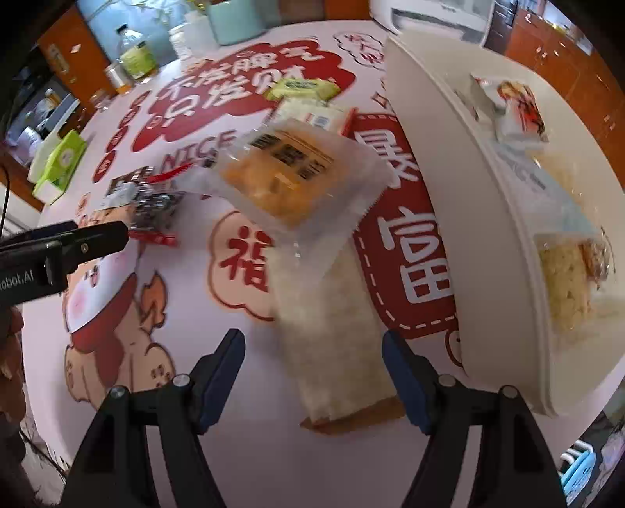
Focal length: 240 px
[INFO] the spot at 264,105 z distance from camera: 8.5 in.
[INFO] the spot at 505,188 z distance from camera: 2.8 in.
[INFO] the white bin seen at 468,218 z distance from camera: 4.2 in.
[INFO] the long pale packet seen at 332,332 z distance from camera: 5.1 in.
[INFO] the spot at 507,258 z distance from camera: 3.0 in.
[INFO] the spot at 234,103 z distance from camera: 8.9 in.
